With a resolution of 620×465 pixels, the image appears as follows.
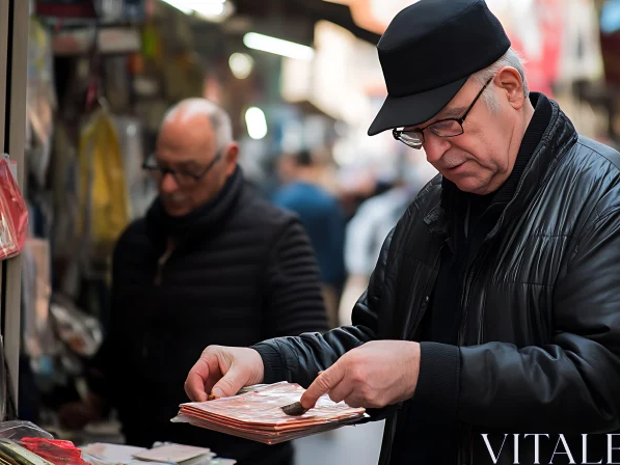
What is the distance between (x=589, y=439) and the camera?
2417mm

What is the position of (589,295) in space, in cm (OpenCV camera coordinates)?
(63, 14, 227)

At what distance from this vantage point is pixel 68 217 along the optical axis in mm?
5510

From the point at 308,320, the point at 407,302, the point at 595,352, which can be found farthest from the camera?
the point at 308,320

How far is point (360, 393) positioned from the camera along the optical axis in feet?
7.23

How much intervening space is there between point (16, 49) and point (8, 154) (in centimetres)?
31

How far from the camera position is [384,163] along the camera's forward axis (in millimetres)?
21538

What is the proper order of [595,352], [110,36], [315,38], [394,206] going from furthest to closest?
[394,206], [315,38], [110,36], [595,352]

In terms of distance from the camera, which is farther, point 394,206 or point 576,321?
point 394,206

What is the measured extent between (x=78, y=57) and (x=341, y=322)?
5.00 metres

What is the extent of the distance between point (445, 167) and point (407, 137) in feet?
0.70

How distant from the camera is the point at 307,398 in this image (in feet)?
7.71

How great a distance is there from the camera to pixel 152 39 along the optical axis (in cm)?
647

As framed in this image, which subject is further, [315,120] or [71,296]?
[315,120]

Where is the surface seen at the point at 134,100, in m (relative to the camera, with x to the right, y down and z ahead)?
(-1.05, -0.79, 6.08)

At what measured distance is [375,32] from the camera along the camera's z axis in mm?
6806

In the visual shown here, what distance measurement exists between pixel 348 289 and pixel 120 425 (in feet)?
21.4

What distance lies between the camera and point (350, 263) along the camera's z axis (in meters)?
10.9

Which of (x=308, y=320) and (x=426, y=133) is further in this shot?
(x=308, y=320)

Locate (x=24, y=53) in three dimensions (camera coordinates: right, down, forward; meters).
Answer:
(-0.84, -0.53, 2.99)

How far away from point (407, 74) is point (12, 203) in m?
1.20

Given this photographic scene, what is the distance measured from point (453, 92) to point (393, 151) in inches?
784

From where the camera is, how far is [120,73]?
5.96 meters
